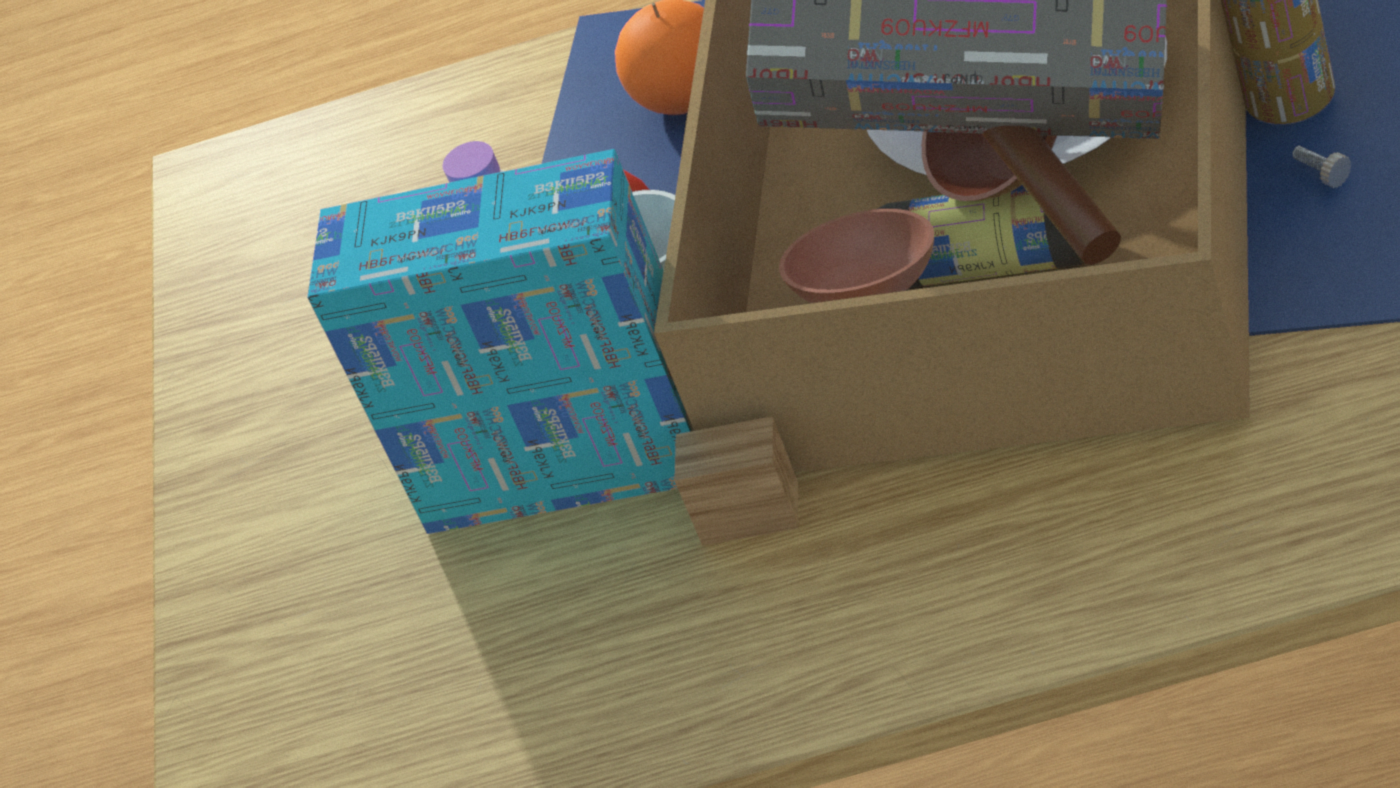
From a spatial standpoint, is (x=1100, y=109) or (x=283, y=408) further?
(x=283, y=408)

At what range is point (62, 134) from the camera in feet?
11.106

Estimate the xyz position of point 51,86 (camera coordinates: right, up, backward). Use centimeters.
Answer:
(-65.9, 31.2, -344.8)

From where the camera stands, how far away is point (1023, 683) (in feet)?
5.717

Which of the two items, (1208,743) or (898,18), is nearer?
(898,18)

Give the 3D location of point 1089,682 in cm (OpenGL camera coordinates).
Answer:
(19.9, -14.8, -173.7)

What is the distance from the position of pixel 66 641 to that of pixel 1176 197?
1269 millimetres

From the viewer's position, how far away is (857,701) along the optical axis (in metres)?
1.765

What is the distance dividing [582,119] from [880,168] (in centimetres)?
22.2

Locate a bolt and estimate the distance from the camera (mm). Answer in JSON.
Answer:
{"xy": [1328, 167], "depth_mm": 1914}

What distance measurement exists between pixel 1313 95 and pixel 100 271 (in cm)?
156.0

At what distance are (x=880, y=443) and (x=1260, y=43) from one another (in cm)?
32.0

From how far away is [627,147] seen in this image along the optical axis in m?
2.129

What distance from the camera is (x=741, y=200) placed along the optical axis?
200.9 cm

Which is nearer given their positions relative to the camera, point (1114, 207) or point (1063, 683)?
point (1063, 683)

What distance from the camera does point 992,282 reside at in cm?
177.4

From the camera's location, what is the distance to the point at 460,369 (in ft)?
6.058

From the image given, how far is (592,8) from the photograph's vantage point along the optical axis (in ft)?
10.770
